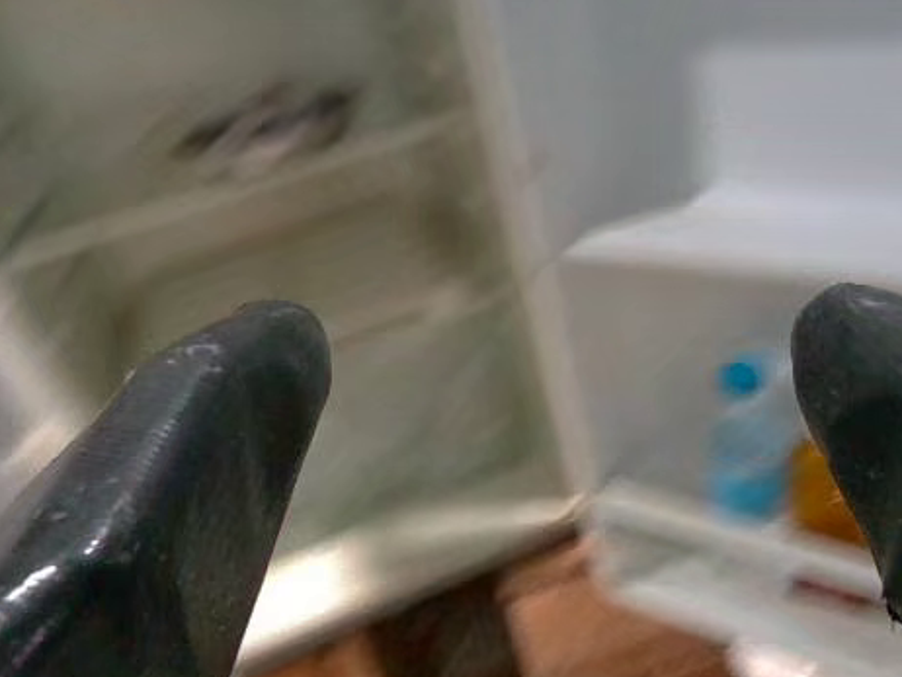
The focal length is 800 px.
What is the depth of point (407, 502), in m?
0.859
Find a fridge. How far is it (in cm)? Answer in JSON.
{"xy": [682, 80], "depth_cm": 47.7}
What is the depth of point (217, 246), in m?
0.884
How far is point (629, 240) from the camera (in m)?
0.488
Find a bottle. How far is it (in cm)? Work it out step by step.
Pixel: (756, 436)
Opposite edges: (756, 354), (756, 519)
Span in the image = 519 - 354 = 165 px
True span: about 11.9 cm
Distance from the camera = focal length * true span / span in the image = 800 * 11.9 / 165 = 57.7 cm
